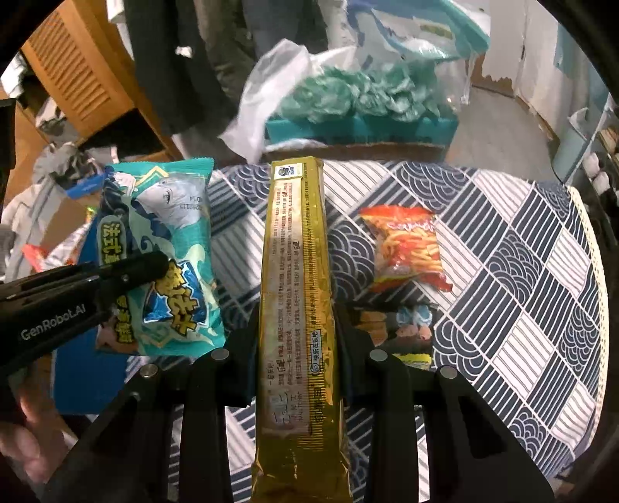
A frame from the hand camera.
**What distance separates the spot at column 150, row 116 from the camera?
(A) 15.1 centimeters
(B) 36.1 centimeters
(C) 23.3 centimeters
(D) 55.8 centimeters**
(D) 55.8 centimeters

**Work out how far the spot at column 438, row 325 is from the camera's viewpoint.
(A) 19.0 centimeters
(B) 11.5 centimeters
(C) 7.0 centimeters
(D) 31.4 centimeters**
(A) 19.0 centimeters

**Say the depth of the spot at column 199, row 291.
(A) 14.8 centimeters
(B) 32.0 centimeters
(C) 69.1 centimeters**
(A) 14.8 centimeters

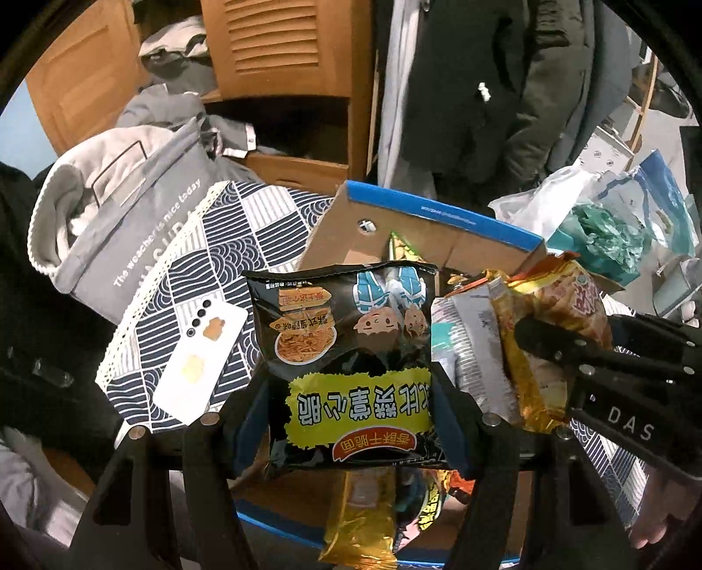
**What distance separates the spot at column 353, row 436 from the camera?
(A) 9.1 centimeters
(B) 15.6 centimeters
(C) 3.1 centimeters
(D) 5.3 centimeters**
(A) 9.1 centimeters

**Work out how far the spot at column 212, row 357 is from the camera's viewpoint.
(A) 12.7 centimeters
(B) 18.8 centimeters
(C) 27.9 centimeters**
(C) 27.9 centimeters

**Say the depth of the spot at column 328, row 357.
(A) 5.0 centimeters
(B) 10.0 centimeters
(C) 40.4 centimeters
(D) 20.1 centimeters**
(B) 10.0 centimeters

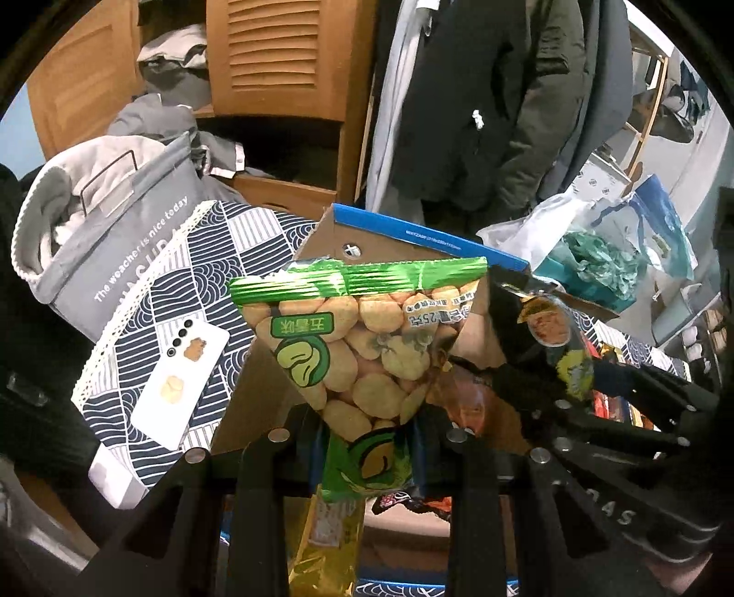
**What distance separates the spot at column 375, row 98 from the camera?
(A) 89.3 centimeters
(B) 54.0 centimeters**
(B) 54.0 centimeters

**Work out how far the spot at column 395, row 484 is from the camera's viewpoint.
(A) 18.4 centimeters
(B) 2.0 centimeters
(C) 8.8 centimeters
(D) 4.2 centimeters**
(C) 8.8 centimeters

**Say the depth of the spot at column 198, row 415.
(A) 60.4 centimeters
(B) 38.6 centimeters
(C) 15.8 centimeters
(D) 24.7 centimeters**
(D) 24.7 centimeters

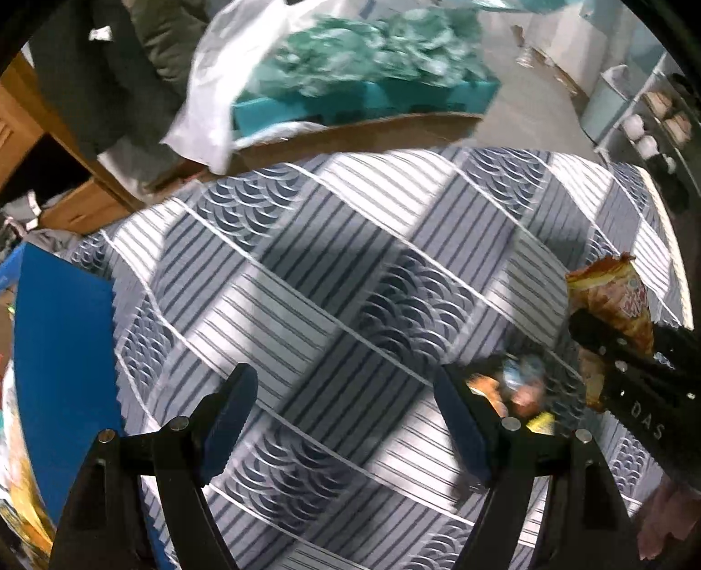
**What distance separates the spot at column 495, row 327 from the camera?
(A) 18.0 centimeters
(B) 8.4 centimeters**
(A) 18.0 centimeters

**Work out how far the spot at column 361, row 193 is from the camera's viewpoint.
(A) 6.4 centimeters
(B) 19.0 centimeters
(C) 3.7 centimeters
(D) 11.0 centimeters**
(B) 19.0 centimeters

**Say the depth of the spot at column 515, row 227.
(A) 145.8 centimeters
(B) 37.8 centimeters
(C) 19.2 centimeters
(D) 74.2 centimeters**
(C) 19.2 centimeters

